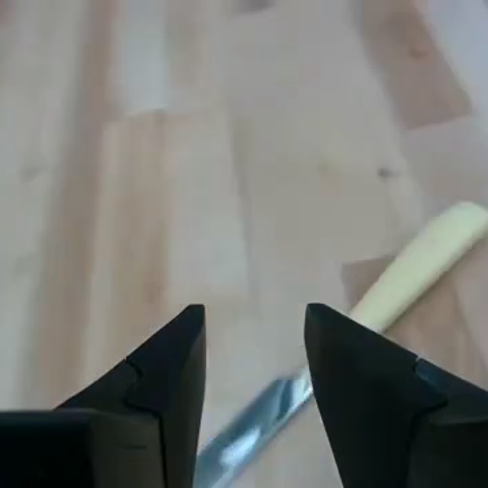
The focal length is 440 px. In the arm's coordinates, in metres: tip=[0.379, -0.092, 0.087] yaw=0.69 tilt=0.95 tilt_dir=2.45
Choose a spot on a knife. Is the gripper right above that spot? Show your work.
Knife: at (374, 315)
Spot straight below the gripper: (296, 412)
Gap right in the image ~ 0.038 m
Gap up in the image ~ 0.036 m
Image right, in the arm's axes = (cos(yaw), sin(yaw)) = (cos(0.69), sin(0.69)) = (0.771, 0.637)
Image up, in the arm's axes = (-sin(yaw), cos(yaw)) = (-0.637, 0.771)
Move = gap right * image right + gap up * image up = 0.038 * (0.771, 0.637) + 0.036 * (-0.637, 0.771) = (0.006, 0.052) m
New position = tip + move = (0.379, -0.092) + (0.006, 0.052) = (0.385, -0.040) m
Distance to move = sqrt(0.006**2 + 0.052**2) = 0.052 m
Lined up (within 0.02 m)? 0.052 >= 0.02, so no
